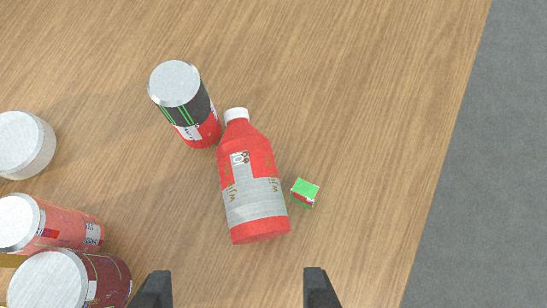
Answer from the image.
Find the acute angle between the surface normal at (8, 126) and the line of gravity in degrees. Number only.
0
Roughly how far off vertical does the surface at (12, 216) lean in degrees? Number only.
90
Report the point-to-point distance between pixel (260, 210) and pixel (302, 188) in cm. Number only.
5.4
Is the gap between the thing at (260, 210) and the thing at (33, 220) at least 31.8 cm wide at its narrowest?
No.
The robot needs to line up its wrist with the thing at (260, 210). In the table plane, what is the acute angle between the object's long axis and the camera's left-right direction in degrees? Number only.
77
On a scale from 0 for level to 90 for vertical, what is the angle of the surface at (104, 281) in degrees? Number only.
90
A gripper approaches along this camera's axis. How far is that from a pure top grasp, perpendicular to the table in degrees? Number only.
18
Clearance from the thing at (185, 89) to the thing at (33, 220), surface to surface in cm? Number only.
13.7
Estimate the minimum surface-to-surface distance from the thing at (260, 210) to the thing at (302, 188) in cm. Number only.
0.8
